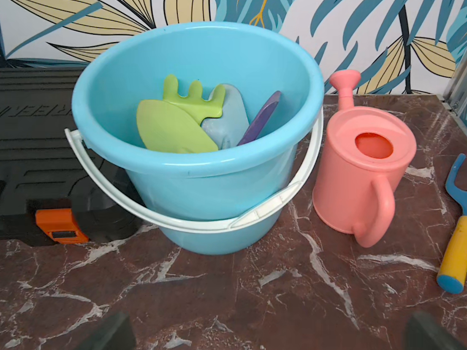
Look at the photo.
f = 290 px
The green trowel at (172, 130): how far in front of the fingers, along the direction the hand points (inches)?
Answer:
9.3 in
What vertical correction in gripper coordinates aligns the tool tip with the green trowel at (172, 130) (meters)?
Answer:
down: 0.023 m
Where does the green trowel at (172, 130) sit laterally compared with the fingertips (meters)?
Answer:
left: 0.109 m
